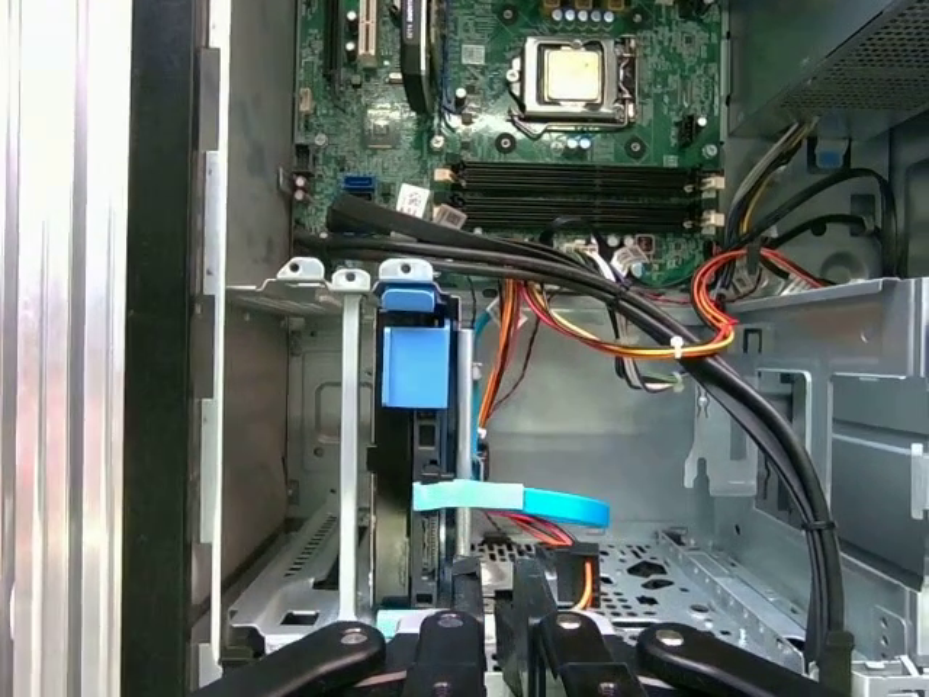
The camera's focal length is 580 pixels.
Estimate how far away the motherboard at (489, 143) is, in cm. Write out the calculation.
Actual size: about 24.4 cm
Endpoints: (295, 143), (719, 143)
Apparent size = 719 - 295 = 424 px
Distance from the camera = focal length * actual size / apparent size = 580 * 24.4 / 424 = 33.4 cm
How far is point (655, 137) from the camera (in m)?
0.329
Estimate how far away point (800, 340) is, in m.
0.253
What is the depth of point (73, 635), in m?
0.340
